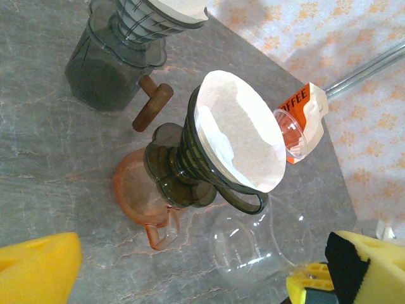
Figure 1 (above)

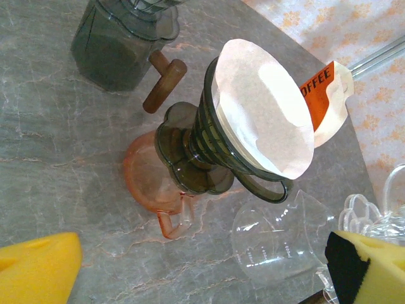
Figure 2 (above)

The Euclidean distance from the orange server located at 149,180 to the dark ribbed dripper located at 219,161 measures 3.7 inches.
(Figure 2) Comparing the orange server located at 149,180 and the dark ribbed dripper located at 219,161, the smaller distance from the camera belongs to the dark ribbed dripper.
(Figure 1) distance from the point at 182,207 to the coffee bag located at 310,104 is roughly 16.5 inches
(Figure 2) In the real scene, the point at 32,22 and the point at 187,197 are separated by 10.5 inches, point to point.
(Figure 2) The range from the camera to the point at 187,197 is 9.2 inches.
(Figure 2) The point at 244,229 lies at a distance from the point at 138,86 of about 10.0 inches.
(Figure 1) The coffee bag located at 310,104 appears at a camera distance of 21.0 inches.
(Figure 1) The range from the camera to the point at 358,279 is 3.0 inches.
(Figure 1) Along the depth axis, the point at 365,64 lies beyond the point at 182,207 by 23.9 inches.
